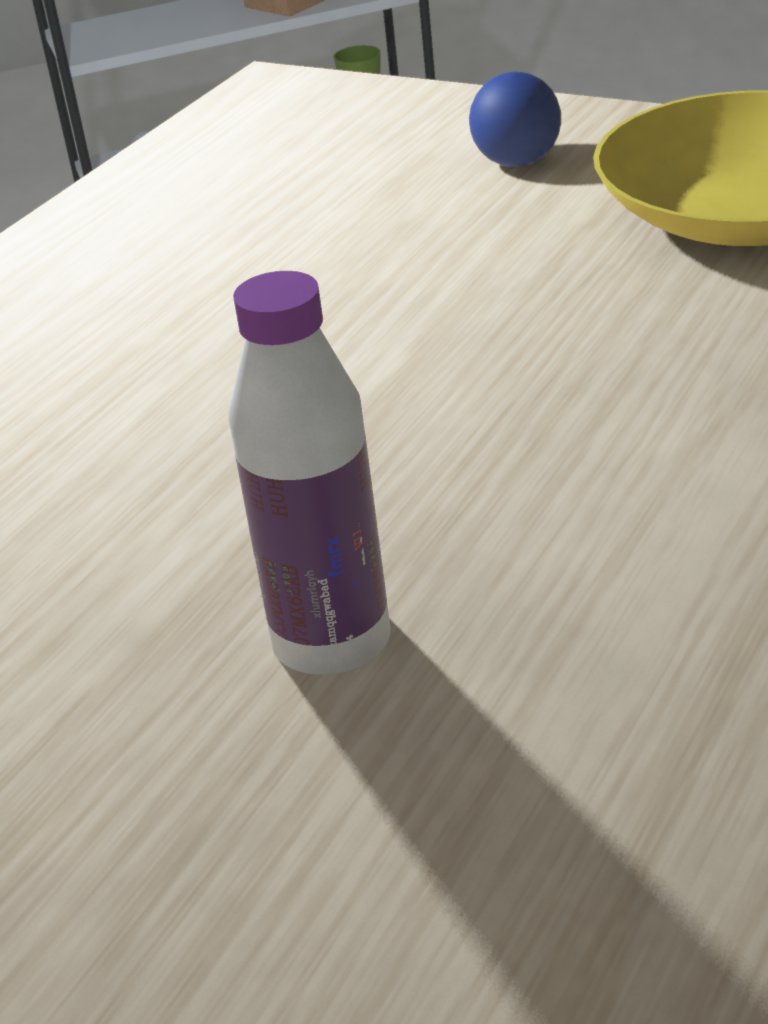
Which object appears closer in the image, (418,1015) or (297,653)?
(418,1015)

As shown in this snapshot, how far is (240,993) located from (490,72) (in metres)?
3.057

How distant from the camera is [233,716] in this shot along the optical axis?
0.615 meters

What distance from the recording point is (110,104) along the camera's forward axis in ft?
11.270

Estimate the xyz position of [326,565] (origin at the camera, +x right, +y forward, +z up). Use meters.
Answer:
(-0.021, 0.598, -0.020)

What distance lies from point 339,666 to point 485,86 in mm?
473

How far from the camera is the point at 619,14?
3562 millimetres

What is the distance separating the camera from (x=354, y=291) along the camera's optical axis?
88.4 centimetres

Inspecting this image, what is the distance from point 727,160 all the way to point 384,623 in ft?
1.491

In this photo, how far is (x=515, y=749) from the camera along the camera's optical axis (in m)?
0.586

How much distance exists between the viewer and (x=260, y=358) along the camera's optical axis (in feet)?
1.837

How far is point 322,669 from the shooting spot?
0.628 metres

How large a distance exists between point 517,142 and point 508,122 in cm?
1.3

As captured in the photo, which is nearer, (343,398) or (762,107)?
(343,398)

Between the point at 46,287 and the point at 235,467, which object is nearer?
the point at 235,467

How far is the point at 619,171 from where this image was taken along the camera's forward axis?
923 mm

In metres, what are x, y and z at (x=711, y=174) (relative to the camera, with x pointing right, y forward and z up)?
(0.193, 0.948, 0.199)

